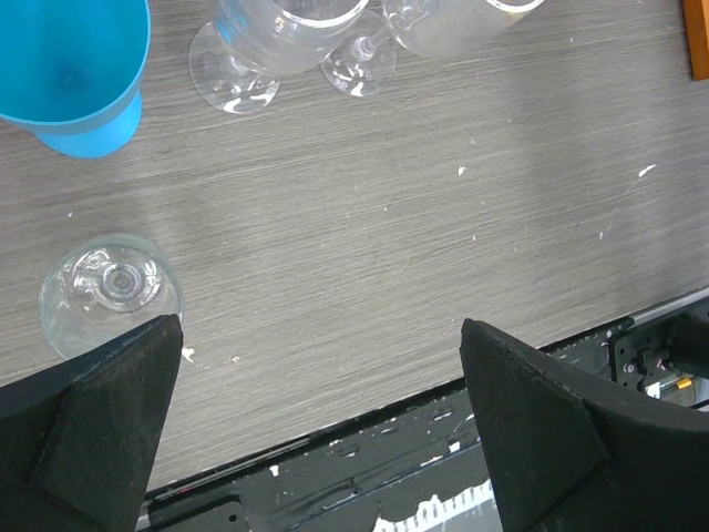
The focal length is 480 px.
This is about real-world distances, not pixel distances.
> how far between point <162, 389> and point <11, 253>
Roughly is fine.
25 cm
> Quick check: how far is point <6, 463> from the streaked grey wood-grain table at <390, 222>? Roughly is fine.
36 cm
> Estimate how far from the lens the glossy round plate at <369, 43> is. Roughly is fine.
no glossy round plate visible
